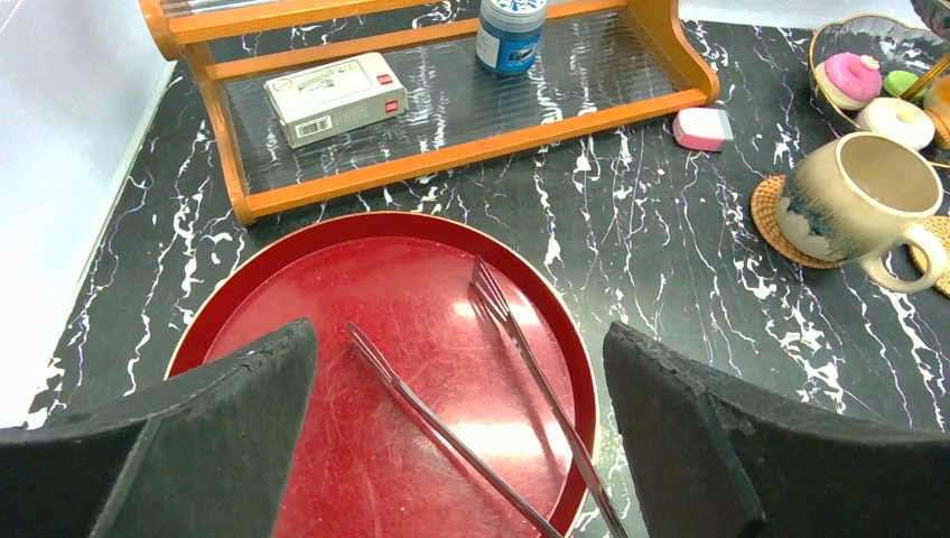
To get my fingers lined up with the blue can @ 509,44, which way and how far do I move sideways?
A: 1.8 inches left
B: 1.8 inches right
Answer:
B
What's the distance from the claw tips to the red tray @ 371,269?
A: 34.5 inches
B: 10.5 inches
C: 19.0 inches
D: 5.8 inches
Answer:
B
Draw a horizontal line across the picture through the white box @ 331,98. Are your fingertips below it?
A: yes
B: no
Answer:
A
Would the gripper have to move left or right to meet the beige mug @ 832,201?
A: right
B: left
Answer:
A
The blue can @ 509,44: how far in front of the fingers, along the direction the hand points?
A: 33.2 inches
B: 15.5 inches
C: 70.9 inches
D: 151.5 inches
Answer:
B
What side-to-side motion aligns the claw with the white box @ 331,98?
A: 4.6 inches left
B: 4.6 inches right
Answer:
A
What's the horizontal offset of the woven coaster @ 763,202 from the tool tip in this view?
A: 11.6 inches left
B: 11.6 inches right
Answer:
B
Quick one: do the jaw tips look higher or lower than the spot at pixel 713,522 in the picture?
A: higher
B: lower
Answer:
A
